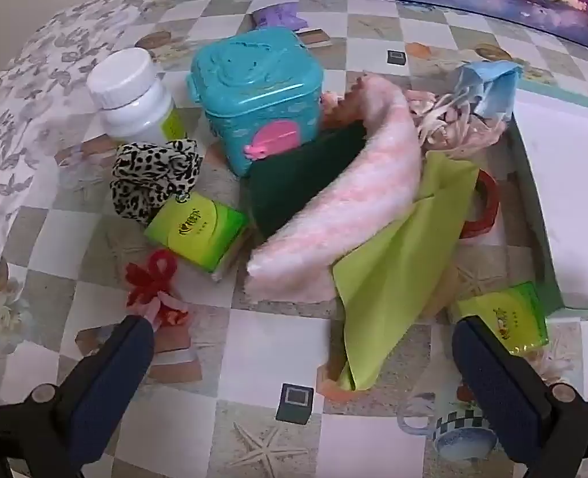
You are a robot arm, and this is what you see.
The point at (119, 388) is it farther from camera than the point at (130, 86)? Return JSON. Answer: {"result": false}
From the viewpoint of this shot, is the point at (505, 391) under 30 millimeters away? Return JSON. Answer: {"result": false}
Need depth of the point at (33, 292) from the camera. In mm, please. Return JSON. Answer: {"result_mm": 240}
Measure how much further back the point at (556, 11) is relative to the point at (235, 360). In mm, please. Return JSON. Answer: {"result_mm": 113}
